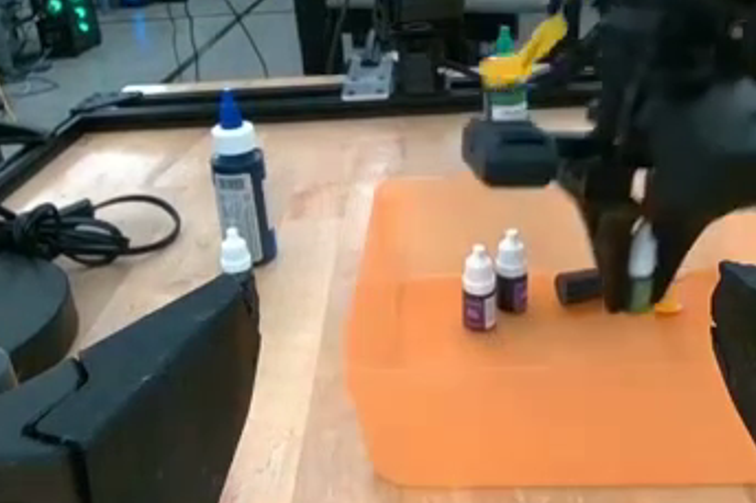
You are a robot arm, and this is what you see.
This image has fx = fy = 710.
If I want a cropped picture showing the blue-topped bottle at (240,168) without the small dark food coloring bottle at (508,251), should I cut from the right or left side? right
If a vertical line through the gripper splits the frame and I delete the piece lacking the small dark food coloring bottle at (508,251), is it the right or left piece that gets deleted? left
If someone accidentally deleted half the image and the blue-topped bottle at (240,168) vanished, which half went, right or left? left
